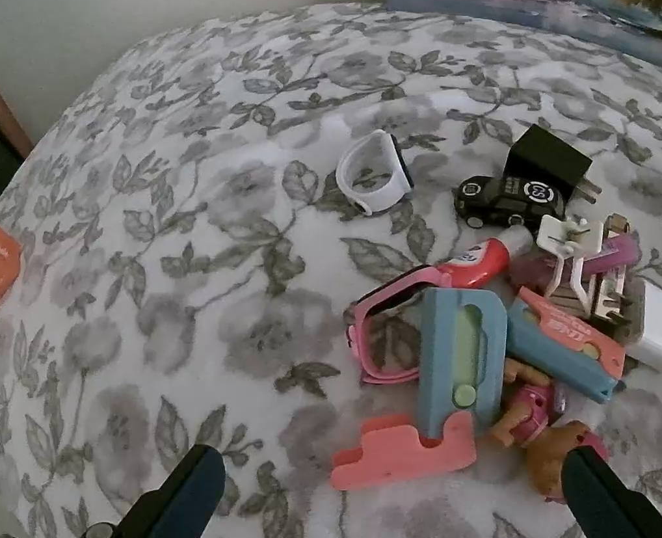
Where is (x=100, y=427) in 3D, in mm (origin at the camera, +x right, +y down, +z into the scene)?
(-162, 98, 225)

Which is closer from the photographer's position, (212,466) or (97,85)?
(212,466)

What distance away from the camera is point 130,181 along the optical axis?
0.35m

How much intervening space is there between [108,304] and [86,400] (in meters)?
0.07

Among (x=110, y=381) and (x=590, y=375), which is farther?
(x=110, y=381)

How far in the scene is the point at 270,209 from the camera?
0.28 metres

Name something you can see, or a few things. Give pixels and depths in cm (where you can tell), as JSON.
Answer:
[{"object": "black adapter", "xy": [549, 164], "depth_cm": 22.7}, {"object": "white band", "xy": [373, 180]}, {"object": "black toy car", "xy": [510, 200], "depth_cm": 22.0}, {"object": "blue case", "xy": [565, 352], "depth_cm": 16.4}]

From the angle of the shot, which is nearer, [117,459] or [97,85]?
[117,459]

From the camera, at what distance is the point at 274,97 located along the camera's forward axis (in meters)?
0.37

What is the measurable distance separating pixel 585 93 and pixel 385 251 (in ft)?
0.87

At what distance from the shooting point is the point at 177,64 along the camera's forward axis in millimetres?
484

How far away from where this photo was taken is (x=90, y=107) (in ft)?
1.66

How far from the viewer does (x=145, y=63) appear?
531 mm

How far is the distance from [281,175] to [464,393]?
0.21 m

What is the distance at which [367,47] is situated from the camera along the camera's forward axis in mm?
392

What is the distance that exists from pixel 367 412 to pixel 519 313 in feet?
0.31

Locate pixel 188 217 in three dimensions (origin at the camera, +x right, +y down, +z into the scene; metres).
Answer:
(-0.113, -0.043, 0.301)

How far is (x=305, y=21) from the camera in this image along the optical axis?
466 millimetres
